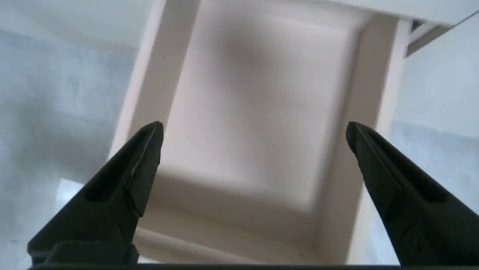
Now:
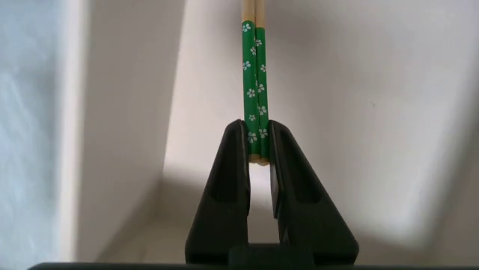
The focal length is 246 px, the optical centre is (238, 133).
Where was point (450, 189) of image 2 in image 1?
[327, 172]
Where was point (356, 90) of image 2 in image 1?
[276, 117]
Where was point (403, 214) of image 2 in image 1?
[306, 191]
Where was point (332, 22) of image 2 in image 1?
[262, 81]
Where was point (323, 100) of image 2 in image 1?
[258, 122]
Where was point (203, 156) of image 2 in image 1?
[183, 156]
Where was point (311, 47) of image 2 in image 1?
[252, 93]
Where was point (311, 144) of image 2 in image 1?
[252, 148]
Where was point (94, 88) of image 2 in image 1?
[139, 99]
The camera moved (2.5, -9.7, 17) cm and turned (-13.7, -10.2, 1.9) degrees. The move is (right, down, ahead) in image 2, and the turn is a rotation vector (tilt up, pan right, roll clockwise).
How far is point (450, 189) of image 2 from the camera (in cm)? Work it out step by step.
In image 1: (327, 172)
Lens distortion: small
Corrected for the turn = (327, 172) rotated by (13.7, 10.2, -1.9) degrees = (380, 109)
Disparity in y = 109 - 189 = -80 px
Pixels from centre = 109 - 133 = -24 px
Depth = (focal length × move down - pixels from centre × move ahead) / disparity = (246 × (-9.7) - (-24) × 17) / (-80) = (-2386.2 - (-408)) / (-80) = -1978.2 / (-80) = 24.7 cm
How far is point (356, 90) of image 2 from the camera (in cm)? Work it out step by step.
In image 1: (276, 117)
Lens distortion: small
Corrected for the turn = (276, 117) rotated by (13.7, 10.2, -1.9) degrees = (324, 51)
Disparity in y = 51 - 90 = -39 px
Pixels from centre = 51 - 133 = -82 px
Depth = (focal length × move down - pixels from centre × move ahead) / disparity = (246 × (-9.7) - (-82) × 17) / (-39) = (-2386.2 - (-1394)) / (-39) = -992.2 / (-39) = 25.4 cm
